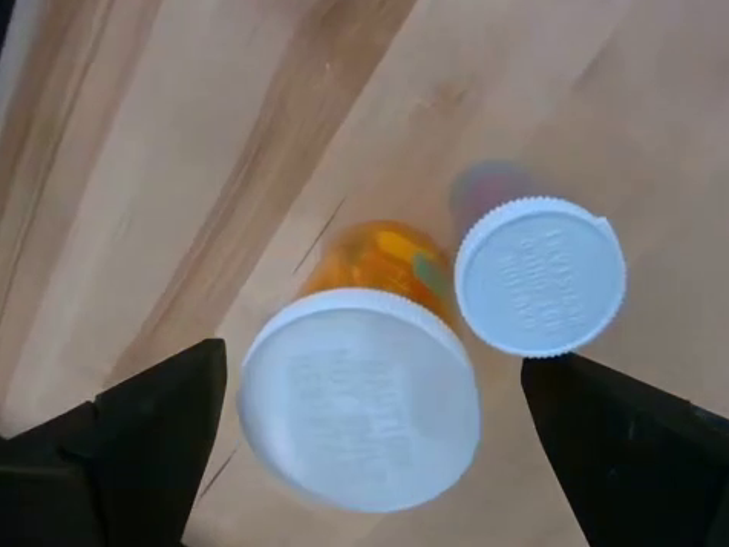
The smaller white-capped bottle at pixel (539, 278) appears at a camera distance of 7.6 centimetres.
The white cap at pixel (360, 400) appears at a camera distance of 9.5 centimetres.
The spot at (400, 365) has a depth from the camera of 9.2 centimetres.
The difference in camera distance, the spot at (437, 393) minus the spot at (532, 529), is -7.9 centimetres.
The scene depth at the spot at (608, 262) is 7.5 centimetres.
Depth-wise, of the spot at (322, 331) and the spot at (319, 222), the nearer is the spot at (322, 331).
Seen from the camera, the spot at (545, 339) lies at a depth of 7.9 centimetres.
